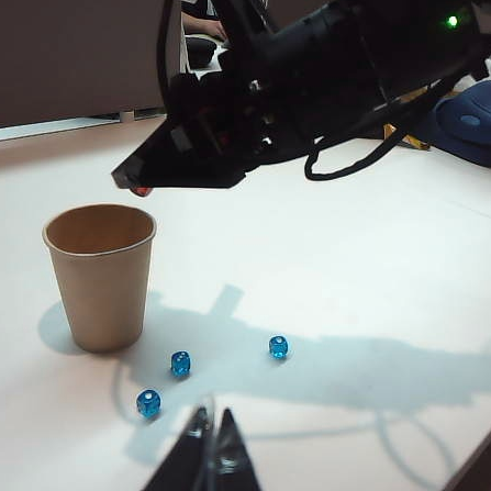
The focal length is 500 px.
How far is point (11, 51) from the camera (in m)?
0.668
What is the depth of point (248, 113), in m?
0.238
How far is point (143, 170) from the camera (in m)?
0.277
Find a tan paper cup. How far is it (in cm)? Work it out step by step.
Position in the image: (118, 237)
Edge pixels: (91, 205), (132, 342)
Apparent span = √((132 − 91)² + (342 − 205)²) = 143 px
Physical span ≈ 10.8 cm
Distance from the camera = focal length × physical span ÷ apparent span = 500 × 10.8 ÷ 143 = 37.8 cm
